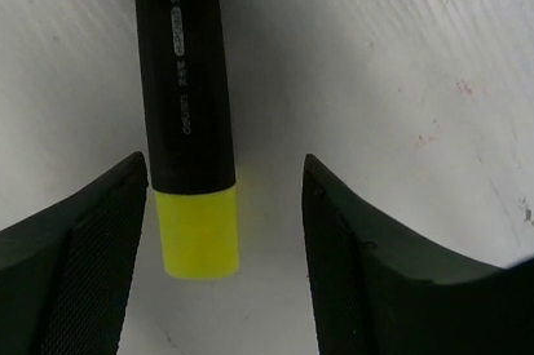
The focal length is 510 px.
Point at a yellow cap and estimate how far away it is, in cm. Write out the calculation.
Position in the image: (198, 223)
Endpoints: (162, 237), (237, 232)
Span in the image = √((237 − 162)² + (237 − 232)²) = 75 px
True span ≈ 2.5 cm
Depth = focal length × true span ÷ span in the image = 510 × 2.5 ÷ 75 = 17.0 cm
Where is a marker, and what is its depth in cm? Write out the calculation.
Position in the image: (179, 4)
Endpoints: (145, 120), (229, 113)
Span in the image = √((229 − 145)² + (120 − 113)²) = 84 px
True span ≈ 2.6 cm
Depth = focal length × true span ÷ span in the image = 510 × 2.6 ÷ 84 = 15.8 cm
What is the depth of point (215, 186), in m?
0.162
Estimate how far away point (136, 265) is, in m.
0.191
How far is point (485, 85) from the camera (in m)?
0.159
